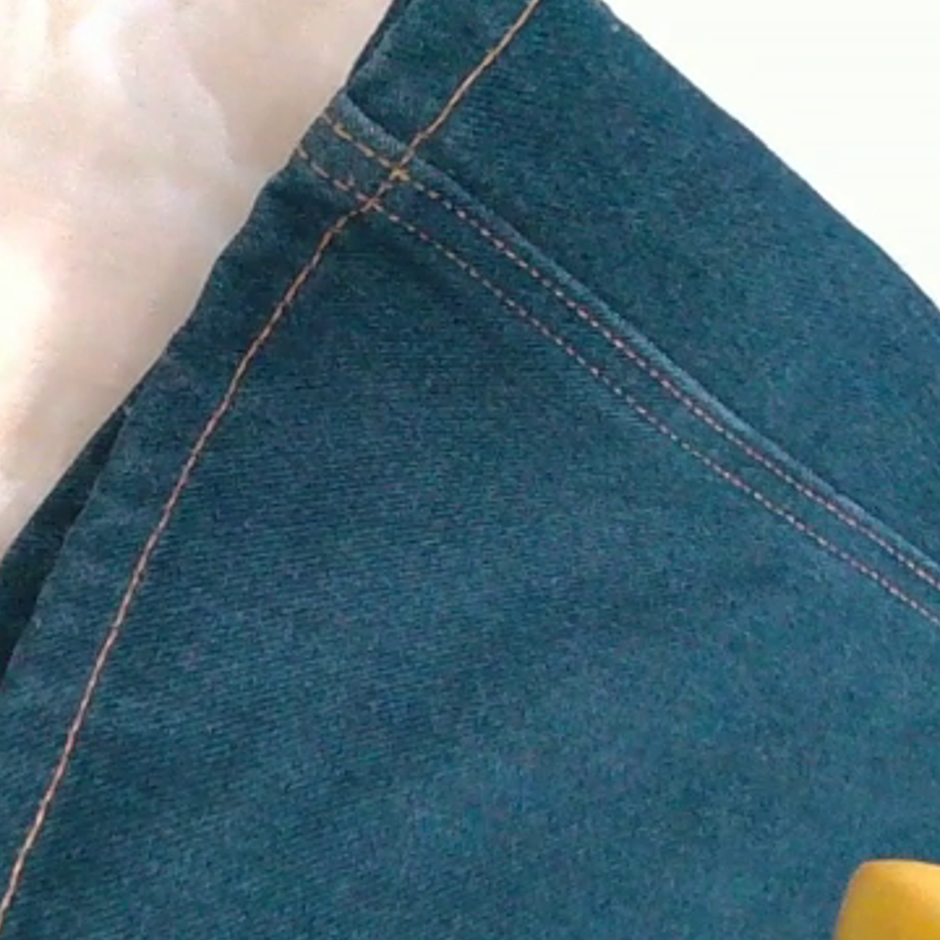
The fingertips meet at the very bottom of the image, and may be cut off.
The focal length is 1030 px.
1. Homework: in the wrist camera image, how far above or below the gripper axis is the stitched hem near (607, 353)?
19 millimetres up
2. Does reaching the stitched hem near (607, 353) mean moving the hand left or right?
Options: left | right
right
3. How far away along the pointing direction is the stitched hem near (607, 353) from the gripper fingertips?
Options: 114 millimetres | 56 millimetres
114 millimetres
